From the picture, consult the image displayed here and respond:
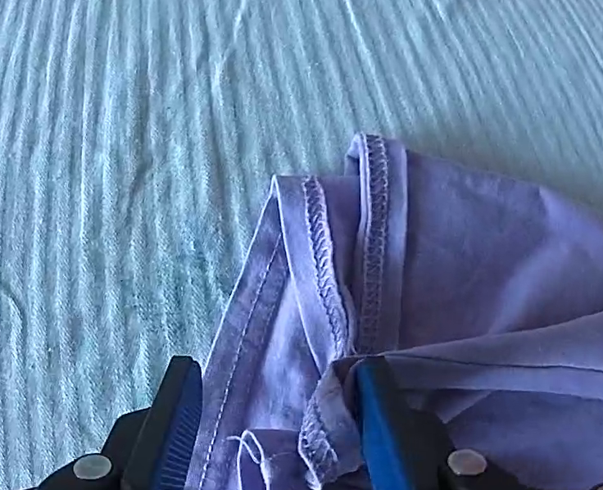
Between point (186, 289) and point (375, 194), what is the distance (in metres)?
0.07

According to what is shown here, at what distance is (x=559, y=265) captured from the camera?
152 millimetres

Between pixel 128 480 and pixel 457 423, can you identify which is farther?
pixel 457 423

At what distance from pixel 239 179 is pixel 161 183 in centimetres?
2.6

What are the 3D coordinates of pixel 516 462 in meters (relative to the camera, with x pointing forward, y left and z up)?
(0.130, -0.064, -0.064)

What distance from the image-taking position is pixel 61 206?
0.16 metres

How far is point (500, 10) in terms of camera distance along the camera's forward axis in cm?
21.8

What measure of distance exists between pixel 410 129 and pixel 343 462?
0.397 feet

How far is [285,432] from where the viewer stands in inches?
4.80

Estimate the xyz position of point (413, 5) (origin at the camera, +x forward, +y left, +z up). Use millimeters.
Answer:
(210, -52, 109)

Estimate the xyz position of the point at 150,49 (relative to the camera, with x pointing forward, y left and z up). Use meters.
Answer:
(0.186, 0.060, 0.079)

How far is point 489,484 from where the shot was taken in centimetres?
7.0

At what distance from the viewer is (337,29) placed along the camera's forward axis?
19.9cm

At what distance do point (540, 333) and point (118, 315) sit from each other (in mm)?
126

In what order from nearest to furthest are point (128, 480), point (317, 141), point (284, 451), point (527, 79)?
point (128, 480), point (284, 451), point (317, 141), point (527, 79)

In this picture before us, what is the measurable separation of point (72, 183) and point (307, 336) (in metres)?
0.10

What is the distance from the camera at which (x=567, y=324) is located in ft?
0.44

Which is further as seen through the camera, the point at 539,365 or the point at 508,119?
the point at 508,119

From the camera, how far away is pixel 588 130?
196 mm

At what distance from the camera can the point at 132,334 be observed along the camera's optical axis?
0.479ft

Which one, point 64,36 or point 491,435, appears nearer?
point 491,435

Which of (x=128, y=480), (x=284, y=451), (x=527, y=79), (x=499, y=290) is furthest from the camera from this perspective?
(x=527, y=79)

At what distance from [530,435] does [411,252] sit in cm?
6.8
